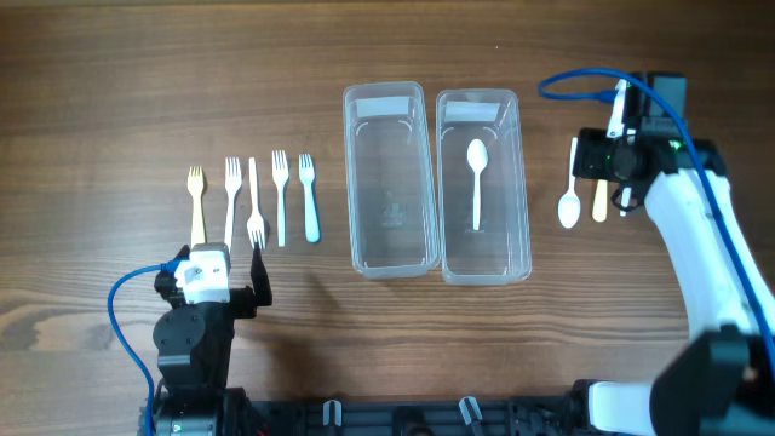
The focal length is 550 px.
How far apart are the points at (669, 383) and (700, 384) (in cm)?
4.9
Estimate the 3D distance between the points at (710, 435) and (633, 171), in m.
0.259
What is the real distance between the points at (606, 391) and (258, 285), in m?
0.452
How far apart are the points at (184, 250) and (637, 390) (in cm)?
58.8
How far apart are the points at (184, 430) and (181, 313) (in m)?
0.126
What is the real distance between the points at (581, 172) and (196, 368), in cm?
53.9
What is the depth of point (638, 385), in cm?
57.5
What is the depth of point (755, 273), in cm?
46.0
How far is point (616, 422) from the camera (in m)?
0.618
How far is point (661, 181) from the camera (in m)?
0.539
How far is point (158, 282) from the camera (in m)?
0.708
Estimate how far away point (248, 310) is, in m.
0.736
